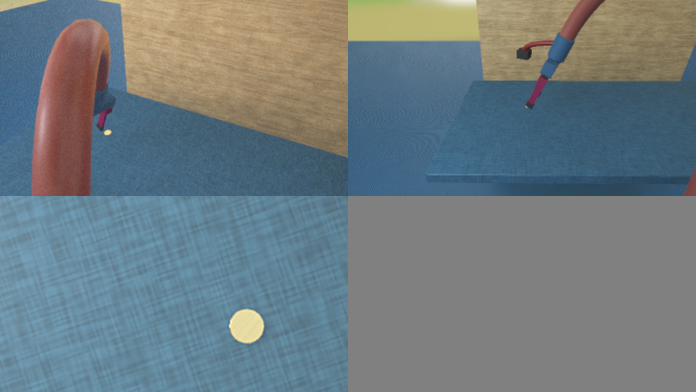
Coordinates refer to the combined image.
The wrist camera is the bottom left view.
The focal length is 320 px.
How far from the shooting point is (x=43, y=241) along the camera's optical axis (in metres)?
0.20

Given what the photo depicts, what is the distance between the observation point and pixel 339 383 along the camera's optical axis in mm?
212

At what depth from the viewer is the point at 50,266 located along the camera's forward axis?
198mm

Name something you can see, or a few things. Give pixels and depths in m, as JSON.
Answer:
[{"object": "coin", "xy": [246, 326], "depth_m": 0.207}]

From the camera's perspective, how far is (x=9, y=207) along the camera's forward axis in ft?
0.66

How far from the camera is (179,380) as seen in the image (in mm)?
199

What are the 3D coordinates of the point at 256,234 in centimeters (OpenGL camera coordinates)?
(5.0, 3.7, -21.8)

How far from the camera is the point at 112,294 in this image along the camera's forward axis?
0.20m

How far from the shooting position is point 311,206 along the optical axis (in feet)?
0.74

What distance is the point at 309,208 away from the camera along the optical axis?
22.4cm
